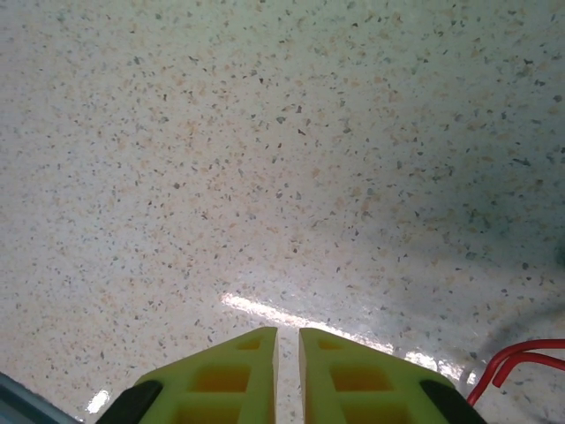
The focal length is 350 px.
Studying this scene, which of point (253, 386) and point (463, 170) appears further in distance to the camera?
point (463, 170)

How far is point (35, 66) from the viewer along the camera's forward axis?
231 mm

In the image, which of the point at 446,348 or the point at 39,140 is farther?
the point at 39,140

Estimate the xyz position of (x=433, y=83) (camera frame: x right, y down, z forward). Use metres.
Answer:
(0.057, -0.050, 0.131)

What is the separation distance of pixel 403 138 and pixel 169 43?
0.13 metres

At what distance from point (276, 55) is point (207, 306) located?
0.435ft

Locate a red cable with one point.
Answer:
(520, 356)

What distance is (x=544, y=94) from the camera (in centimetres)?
11.7

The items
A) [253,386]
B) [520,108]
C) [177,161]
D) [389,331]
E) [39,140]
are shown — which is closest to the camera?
[253,386]

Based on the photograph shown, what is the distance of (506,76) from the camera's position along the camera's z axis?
4.75 inches

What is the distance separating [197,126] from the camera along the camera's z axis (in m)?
0.18

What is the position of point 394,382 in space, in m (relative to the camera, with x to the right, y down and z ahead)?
(0.020, 0.031, 0.063)

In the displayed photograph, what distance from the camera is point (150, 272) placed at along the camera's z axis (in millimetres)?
206

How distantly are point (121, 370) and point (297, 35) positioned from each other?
0.23 meters

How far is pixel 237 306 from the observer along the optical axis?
181 millimetres

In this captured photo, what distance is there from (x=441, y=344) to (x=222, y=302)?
107mm

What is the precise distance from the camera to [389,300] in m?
0.15

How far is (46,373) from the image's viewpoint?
0.27 meters
